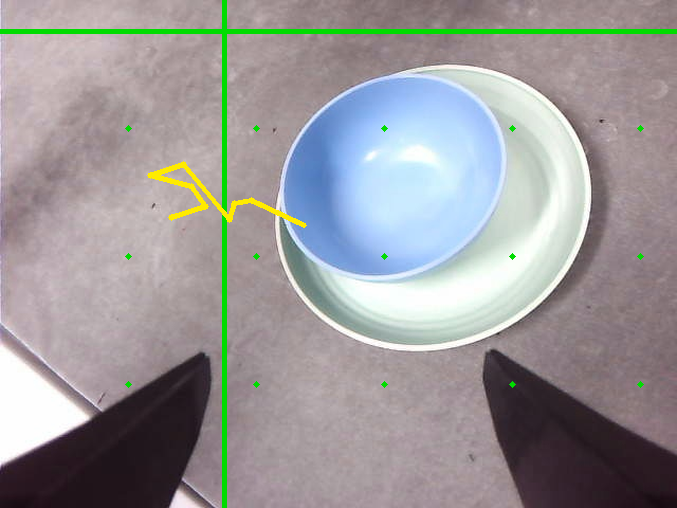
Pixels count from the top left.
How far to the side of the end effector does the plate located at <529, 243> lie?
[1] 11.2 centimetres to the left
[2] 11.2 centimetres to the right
2
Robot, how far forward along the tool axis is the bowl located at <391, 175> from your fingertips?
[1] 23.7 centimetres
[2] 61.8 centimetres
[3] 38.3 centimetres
1
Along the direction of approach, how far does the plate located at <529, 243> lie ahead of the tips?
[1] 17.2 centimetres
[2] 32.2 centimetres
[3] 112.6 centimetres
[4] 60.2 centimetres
1
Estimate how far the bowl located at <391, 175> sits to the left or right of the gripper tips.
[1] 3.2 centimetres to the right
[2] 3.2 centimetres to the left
1
